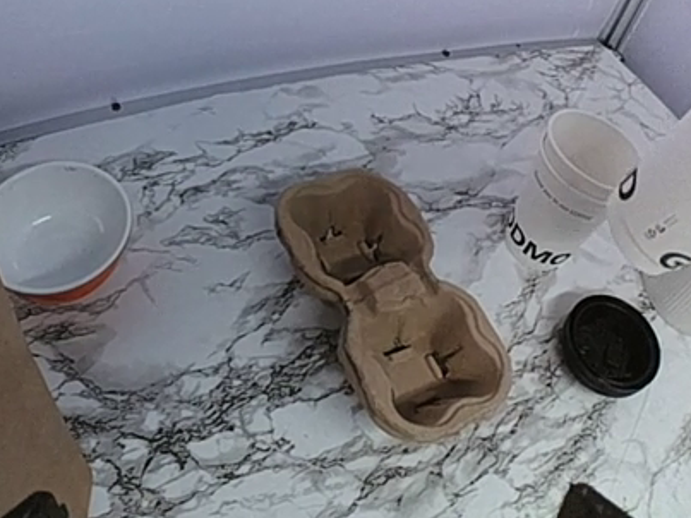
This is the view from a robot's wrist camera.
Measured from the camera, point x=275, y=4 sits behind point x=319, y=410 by 15 cm.
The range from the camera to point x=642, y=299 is 51 cm.
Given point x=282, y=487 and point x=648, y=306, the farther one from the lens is point x=648, y=306.
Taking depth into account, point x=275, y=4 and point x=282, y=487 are 45 cm apart.
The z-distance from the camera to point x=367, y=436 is 39 cm.
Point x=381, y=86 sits 61 cm from the camera.
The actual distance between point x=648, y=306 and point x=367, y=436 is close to 31 cm.
